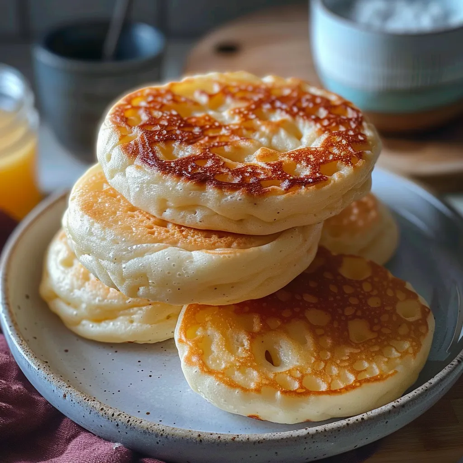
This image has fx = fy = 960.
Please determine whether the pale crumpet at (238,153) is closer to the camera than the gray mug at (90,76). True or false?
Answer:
True.
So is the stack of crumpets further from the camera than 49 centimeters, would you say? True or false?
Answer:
False.
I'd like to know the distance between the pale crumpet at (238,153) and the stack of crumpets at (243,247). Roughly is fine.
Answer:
They're about 4 centimeters apart.
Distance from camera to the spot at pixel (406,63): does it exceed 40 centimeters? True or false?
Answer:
True.
